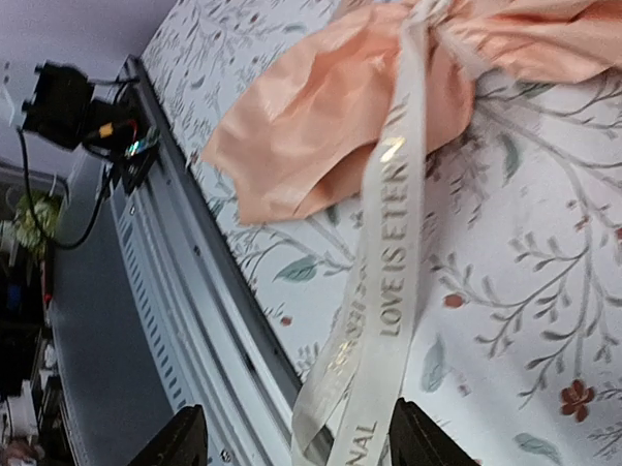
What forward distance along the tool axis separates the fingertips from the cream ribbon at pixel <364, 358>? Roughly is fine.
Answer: About 7 centimeters.
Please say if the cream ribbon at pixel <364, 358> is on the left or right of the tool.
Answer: Right, as far as I can tell.
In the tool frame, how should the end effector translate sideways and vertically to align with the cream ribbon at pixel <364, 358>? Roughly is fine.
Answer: It's 4 centimeters to the right and 4 centimeters down.
